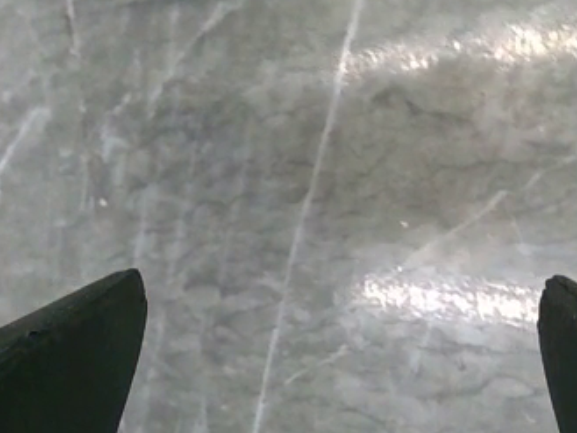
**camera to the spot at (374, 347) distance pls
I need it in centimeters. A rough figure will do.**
30

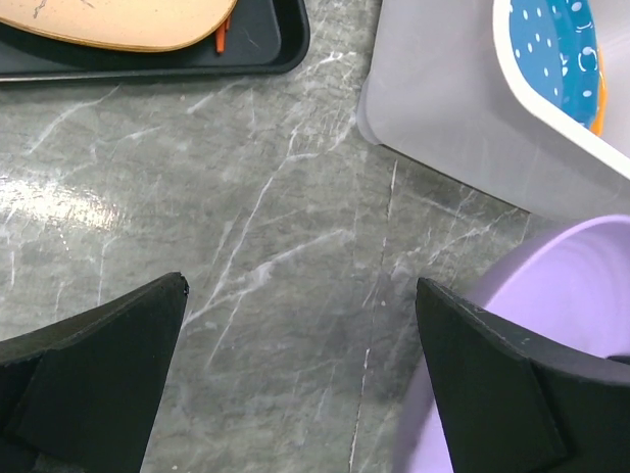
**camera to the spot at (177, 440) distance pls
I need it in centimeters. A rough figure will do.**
28

